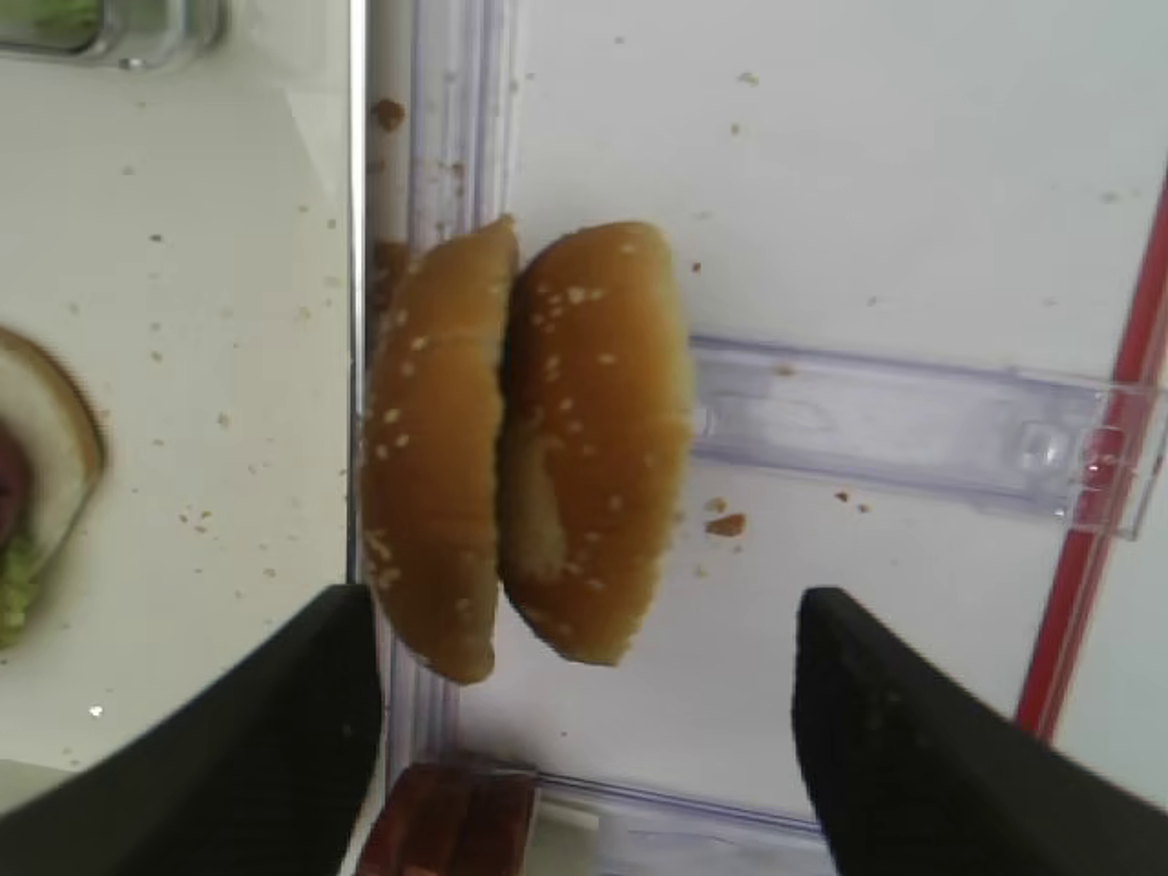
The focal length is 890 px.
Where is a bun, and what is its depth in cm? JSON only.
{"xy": [597, 375], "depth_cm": 15.0}
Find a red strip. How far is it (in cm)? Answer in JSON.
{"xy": [1035, 707], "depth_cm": 24.6}
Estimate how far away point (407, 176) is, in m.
0.223
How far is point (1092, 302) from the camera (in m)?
0.213
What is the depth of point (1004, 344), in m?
0.218
